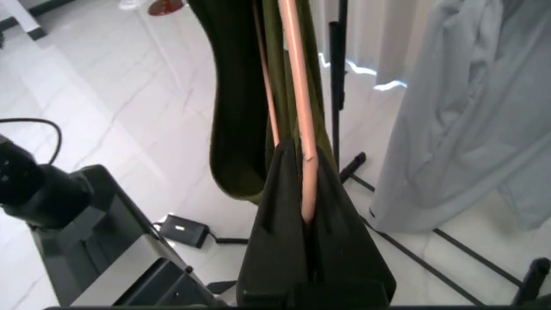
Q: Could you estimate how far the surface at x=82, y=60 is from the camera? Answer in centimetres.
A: about 233.0 cm
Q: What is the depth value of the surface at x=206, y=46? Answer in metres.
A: about 2.139 m
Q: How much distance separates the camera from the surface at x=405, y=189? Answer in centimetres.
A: about 66.4 cm
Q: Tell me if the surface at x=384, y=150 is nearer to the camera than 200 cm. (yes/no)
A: yes
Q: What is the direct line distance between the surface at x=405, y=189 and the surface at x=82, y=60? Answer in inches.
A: about 106.1 in
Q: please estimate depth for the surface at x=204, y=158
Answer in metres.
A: about 1.454 m
